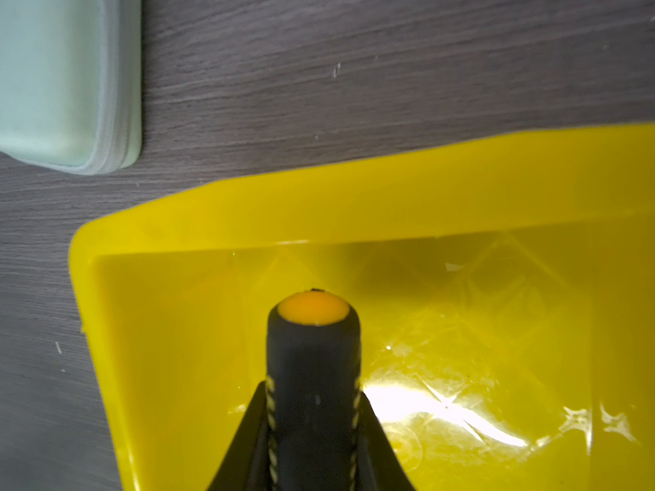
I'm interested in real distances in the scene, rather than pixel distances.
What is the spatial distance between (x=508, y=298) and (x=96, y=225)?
5.90 inches

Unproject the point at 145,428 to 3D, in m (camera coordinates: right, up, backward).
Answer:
(-0.065, -0.061, -0.098)

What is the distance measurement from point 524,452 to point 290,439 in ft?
0.389

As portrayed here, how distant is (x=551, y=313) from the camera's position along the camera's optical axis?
0.109 m

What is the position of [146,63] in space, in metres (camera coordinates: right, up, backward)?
(-0.094, 0.089, -0.143)

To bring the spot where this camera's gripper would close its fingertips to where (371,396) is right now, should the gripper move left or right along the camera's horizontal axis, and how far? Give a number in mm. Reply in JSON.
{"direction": "right", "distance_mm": 23}

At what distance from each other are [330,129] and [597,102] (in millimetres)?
96

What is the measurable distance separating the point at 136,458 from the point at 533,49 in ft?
0.637

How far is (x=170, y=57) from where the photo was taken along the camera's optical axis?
13.9cm

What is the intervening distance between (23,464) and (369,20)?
0.448m

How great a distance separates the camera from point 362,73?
0.115 m

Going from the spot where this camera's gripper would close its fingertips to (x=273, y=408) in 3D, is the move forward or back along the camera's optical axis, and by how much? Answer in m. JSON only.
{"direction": "back", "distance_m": 0.026}

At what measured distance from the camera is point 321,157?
12.6 centimetres

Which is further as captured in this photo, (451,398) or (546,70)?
(451,398)

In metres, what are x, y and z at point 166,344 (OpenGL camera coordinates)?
(-0.061, -0.035, -0.105)

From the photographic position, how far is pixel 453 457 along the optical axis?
0.131 meters

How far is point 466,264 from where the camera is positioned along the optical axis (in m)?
0.116

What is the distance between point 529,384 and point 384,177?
0.382 ft

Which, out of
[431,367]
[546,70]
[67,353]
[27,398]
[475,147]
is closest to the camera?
[475,147]

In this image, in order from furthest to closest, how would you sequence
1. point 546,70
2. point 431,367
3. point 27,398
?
point 27,398, point 431,367, point 546,70

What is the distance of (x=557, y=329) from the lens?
0.358 ft

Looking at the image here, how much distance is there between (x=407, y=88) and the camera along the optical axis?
111 mm

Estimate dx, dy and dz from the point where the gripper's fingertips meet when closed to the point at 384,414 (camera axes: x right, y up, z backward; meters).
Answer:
(0.030, -0.029, -0.043)

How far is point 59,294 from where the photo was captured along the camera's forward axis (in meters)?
0.204

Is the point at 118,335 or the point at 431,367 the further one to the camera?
the point at 431,367

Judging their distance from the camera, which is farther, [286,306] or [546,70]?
[546,70]

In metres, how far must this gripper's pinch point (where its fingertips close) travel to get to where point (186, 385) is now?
0.059
